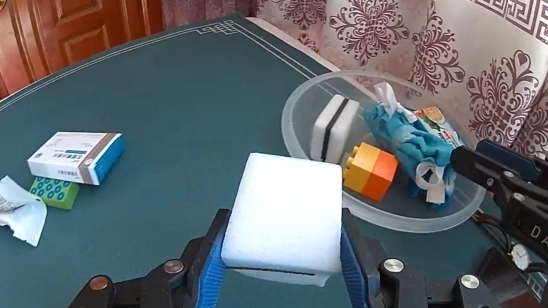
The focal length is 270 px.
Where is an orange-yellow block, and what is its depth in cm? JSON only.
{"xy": [371, 168], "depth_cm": 21.6}
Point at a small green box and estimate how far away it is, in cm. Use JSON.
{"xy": [59, 193], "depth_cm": 18.1}
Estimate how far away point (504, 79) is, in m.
0.196
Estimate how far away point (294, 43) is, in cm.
45.5
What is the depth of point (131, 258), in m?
0.171
